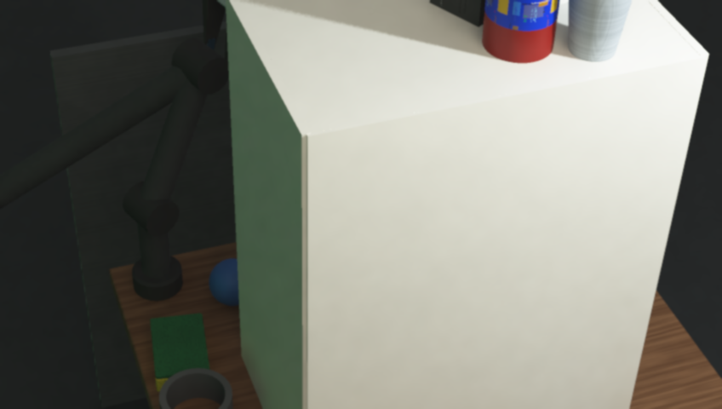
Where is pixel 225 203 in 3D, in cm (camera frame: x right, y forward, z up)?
(-23.8, 243.0, 0.2)

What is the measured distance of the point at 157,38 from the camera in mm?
2175

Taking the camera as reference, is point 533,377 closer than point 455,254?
No

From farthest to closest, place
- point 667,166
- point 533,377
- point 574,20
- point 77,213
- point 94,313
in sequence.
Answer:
point 94,313 → point 77,213 → point 533,377 → point 667,166 → point 574,20

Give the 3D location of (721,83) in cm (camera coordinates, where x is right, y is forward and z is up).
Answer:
(91.7, 352.4, 30.9)

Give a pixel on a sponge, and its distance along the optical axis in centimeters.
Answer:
(178, 345), 187.1 centimeters

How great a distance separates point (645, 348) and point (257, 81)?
763 mm

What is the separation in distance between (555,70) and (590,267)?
0.930 feet

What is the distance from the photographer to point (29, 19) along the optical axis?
12.042ft

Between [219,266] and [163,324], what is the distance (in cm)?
11.6

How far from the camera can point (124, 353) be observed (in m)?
2.576

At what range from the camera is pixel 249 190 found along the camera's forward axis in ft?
5.335

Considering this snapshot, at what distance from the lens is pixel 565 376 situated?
1722mm

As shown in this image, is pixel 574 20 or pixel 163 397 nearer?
pixel 574 20

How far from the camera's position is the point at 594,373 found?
1.740 m

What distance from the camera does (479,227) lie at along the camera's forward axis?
149.9 centimetres

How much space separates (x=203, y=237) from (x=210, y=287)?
520mm

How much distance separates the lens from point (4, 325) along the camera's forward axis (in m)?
2.808
